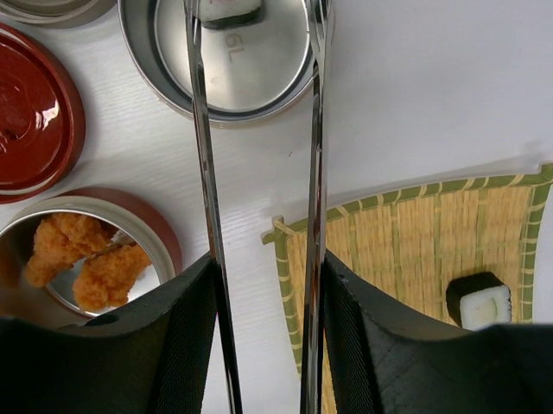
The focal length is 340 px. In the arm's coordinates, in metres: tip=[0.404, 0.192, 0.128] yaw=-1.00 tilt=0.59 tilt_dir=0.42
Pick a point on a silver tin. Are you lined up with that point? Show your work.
Silver tin: at (257, 64)
Where the gripper would land: (255, 195)
Offset right in the image ≈ 0.002 m
Offset up in the image ≈ 0.092 m
Image right, in the arm's axes = (cos(yaw), sin(yaw)) = (cos(-1.00), sin(-1.00)) = (0.540, -0.841)
Image up, in the arm's axes = (-sin(yaw), cos(yaw)) = (0.841, 0.540)
Move = offset right · image right + offset up · image up = 0.002 · (0.540, -0.841) + 0.092 · (0.841, 0.540) = (0.078, 0.048) m
New position = tip + move = (0.404, 0.192) + (0.078, 0.048) = (0.482, 0.240) m
Length of the move = √(0.078² + 0.048²) = 0.092 m
Lined up (within 0.02 m)? 0.092 ≥ 0.02, so no
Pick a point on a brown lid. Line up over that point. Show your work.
Brown lid: at (41, 105)
Where the gripper would land: (255, 195)
Offset right in the image ≈ -0.140 m
Offset up in the image ≈ 0.064 m
Image right, in the arm's axes = (cos(yaw), sin(yaw)) = (cos(-1.00), sin(-1.00)) = (0.540, -0.841)
Image up, in the arm's axes = (-sin(yaw), cos(yaw)) = (0.841, 0.540)
Move = offset right · image right + offset up · image up = -0.140 · (0.540, -0.841) + 0.064 · (0.841, 0.540) = (-0.022, 0.152) m
New position = tip + move = (0.404, 0.192) + (-0.022, 0.152) = (0.382, 0.344) m
Length of the move = √((-0.022)² + 0.152²) = 0.154 m
Lined up to begin with (within 0.02 m)? 0.154 ≥ 0.02, so no
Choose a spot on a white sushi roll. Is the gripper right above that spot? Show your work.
White sushi roll: at (477, 297)
Where the gripper would land: (255, 195)
Offset right in the image ≈ 0.172 m
Offset up in the image ≈ -0.077 m
Image right, in the arm's axes = (cos(yaw), sin(yaw)) = (cos(-1.00), sin(-1.00)) = (0.540, -0.841)
Image up, in the arm's axes = (-sin(yaw), cos(yaw)) = (0.841, 0.540)
Move = offset right · image right + offset up · image up = 0.172 · (0.540, -0.841) + (-0.077) · (0.841, 0.540) = (0.028, -0.186) m
New position = tip + move = (0.404, 0.192) + (0.028, -0.186) = (0.432, 0.006) m
Length of the move = √(0.028² + (-0.186)²) = 0.188 m
Lined up (within 0.02 m)? 0.188 ≥ 0.02, so no
